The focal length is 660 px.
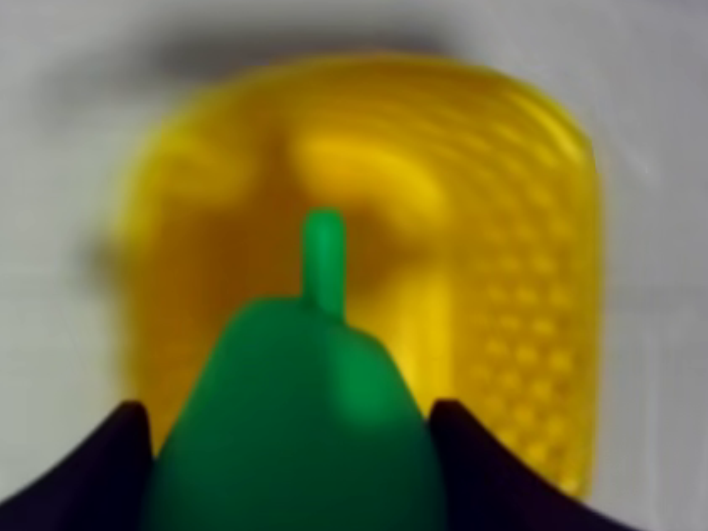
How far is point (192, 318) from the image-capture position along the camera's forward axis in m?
0.279

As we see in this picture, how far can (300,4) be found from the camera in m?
0.316

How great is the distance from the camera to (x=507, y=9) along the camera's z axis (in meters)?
0.339

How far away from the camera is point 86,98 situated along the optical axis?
0.976ft

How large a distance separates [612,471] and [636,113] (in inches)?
8.45

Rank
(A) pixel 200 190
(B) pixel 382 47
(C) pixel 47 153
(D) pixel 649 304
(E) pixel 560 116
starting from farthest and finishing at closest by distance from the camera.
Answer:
(D) pixel 649 304 > (B) pixel 382 47 > (C) pixel 47 153 > (A) pixel 200 190 > (E) pixel 560 116

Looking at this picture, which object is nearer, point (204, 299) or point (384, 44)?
point (204, 299)

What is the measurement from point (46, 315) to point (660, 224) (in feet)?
1.132

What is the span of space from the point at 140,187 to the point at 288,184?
119 mm

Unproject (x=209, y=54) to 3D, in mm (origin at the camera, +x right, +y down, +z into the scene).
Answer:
(-71, -106, 309)

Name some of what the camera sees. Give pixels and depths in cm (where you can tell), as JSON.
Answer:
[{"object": "yellow basket", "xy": [522, 244], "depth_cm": 28.0}, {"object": "pear", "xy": [303, 496]}]

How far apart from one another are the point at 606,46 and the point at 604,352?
0.588 feet

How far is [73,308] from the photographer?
11.82 inches

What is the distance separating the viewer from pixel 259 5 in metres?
0.312

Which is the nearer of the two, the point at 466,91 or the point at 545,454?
the point at 466,91

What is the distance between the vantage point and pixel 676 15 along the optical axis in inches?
14.22

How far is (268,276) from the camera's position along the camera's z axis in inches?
12.46

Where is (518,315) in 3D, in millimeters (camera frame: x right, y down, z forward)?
(74, 22, 288)
